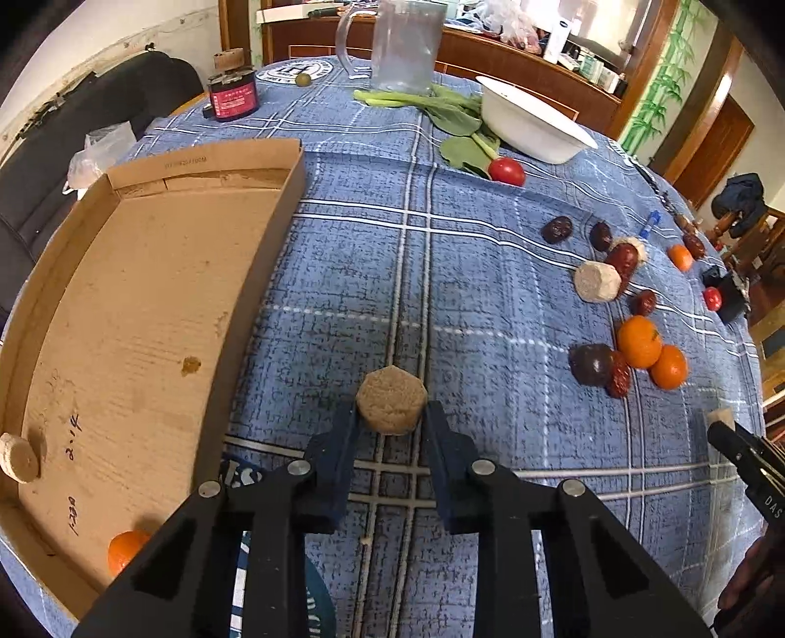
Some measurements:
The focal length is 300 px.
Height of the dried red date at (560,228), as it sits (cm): 1.5
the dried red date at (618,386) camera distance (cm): 13.8
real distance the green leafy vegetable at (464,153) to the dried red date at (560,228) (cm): 11.4
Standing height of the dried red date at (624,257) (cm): 3.9
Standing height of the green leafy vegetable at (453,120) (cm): 1.9
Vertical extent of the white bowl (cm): 6.1
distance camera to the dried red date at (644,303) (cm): 17.0
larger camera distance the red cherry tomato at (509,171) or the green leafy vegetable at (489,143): green leafy vegetable
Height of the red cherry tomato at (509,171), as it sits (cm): 2.3
